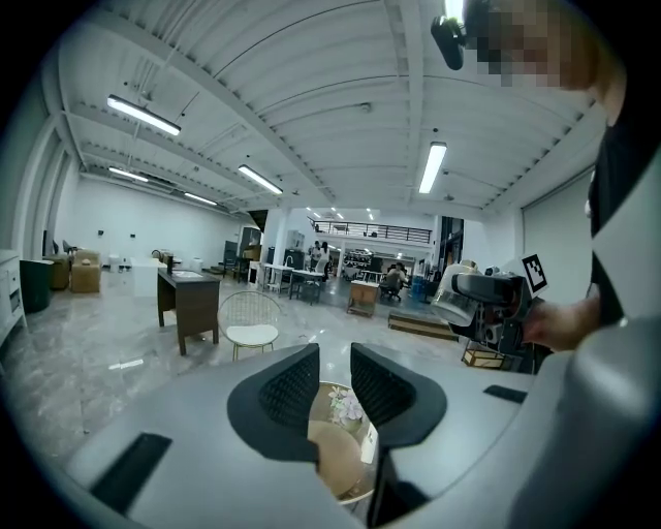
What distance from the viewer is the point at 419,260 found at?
193.97 inches

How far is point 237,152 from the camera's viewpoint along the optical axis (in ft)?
7.73

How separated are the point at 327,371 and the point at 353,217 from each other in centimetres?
466.9

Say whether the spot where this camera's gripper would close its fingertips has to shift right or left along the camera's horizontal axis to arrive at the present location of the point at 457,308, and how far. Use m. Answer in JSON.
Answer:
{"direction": "right", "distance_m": 0.167}

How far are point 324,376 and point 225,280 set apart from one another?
471.8cm

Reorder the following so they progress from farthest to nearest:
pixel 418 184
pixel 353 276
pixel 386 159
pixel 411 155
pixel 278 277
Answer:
pixel 353 276, pixel 278 277, pixel 418 184, pixel 386 159, pixel 411 155

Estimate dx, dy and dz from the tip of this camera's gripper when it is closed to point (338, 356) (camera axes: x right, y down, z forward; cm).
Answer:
(5.4, 109.1, 169.2)

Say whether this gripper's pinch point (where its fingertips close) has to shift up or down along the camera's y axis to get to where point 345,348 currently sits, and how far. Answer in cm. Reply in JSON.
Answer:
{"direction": "down", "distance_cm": 110.5}

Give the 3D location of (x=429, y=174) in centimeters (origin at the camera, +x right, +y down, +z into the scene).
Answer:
(137.7, -132.7, 184.8)

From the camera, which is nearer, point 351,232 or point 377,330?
point 377,330

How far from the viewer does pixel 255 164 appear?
2.82m

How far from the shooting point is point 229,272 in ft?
17.41

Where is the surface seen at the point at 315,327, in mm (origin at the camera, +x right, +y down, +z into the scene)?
(-310, 1063, 2609)

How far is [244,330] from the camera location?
3.825 ft

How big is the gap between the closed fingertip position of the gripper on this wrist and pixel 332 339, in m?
2.40

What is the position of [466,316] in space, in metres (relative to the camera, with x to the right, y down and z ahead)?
(0.190, 0.072, 0.178)

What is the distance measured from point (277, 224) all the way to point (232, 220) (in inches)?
80.22

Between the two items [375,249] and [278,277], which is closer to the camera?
[278,277]

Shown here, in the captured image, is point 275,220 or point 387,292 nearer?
point 387,292

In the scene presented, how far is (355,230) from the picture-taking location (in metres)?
5.22

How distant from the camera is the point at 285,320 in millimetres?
2610

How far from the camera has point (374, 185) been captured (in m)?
3.17

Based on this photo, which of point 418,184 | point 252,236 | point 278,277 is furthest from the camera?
point 252,236

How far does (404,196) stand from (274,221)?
162.93 inches

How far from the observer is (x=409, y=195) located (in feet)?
9.82

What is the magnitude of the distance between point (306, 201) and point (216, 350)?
4.19 m

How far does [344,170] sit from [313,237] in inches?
106.62
